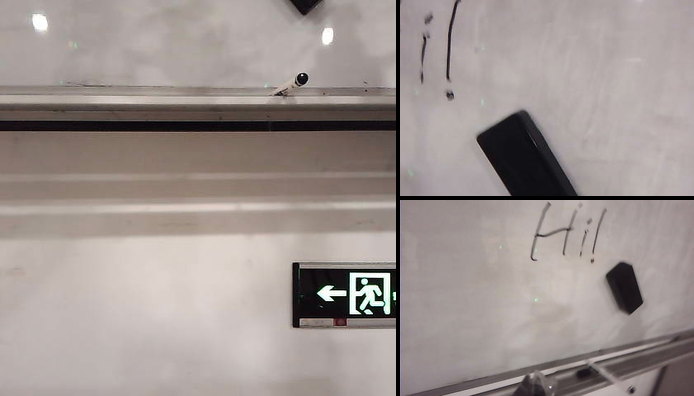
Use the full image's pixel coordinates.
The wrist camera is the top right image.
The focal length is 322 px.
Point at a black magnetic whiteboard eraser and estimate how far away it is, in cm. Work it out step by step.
Position in the image: (532, 177)
Edges: (510, 193), (558, 164)
Size in pixels = sqrt((558 - 510)^2 + (193 - 164)^2) = 56 px
Real size: about 5.3 cm
Distance from the camera = focal length * real size / size in pixels = 322 * 5.3 / 56 = 30.5 cm
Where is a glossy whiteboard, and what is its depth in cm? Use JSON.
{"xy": [680, 114], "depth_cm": 28.0}
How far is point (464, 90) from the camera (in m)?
0.320
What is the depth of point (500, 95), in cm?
31.2
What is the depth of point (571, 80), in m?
0.294
